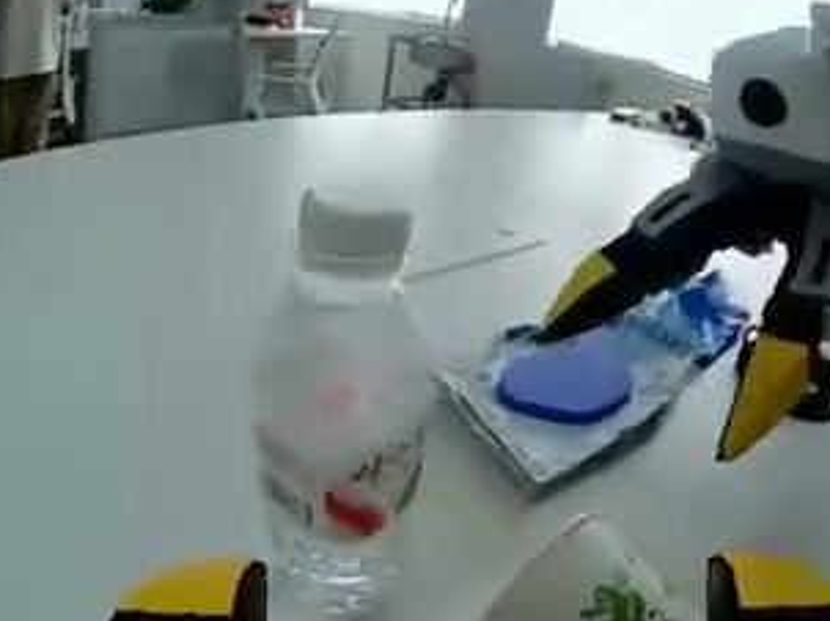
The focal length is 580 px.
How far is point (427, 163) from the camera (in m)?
0.84
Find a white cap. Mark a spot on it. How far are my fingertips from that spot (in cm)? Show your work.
Where the fingertips would meet: at (475, 533), depth ≈ 12.4 cm
White cap: at (344, 240), depth ≈ 14.9 cm
Ahead = object depth − fingertip depth = 14.9 − 12.4 = 2.5 cm
Right of the fingertips ≈ -3.5 cm
Down from the fingertips ≈ -6.9 cm
Total distance = √(ahead² + right² + down²) = √(2.5² + (-3.5)² + (-6.9)²) = 8.1 cm
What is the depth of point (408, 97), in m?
3.31
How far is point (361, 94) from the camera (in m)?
3.78
